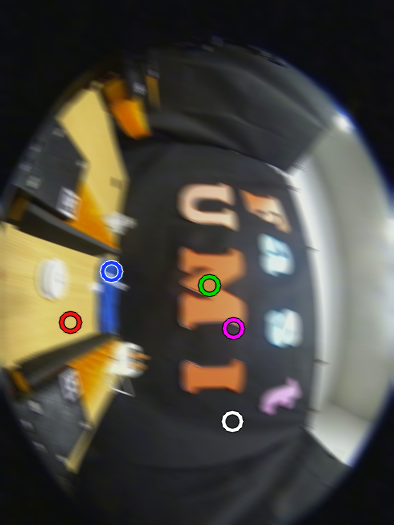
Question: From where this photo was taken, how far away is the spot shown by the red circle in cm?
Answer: 32.2 centimetres

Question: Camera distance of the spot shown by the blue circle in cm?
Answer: 63.4 centimetres

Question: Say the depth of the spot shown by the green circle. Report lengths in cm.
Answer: 73.3 centimetres

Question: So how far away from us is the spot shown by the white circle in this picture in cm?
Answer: 54.0 centimetres

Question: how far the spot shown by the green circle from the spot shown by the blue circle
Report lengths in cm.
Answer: 47.5 centimetres

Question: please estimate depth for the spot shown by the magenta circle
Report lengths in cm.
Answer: 69.6 centimetres

